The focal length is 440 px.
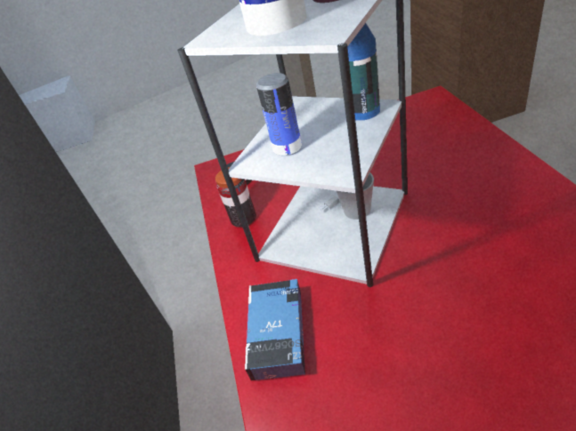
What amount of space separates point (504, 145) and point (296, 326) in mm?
681

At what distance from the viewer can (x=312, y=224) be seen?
3.162ft

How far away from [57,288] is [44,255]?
7.3 centimetres

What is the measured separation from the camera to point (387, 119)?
80.0 centimetres

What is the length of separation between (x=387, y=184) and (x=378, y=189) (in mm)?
36

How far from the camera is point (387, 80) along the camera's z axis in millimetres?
2802

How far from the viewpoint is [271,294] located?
0.806m

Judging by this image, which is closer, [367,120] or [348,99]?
[348,99]

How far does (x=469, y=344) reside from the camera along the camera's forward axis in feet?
2.307

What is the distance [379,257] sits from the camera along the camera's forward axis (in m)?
0.862

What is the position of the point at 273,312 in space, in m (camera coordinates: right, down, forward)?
(-0.025, 0.171, 0.776)

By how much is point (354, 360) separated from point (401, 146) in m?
0.438

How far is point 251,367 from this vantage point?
0.705m

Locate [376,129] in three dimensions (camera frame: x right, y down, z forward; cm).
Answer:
(15.6, -15.3, 78.4)

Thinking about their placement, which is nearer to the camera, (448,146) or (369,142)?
(369,142)

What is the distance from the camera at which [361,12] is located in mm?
592

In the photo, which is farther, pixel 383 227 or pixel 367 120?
pixel 383 227
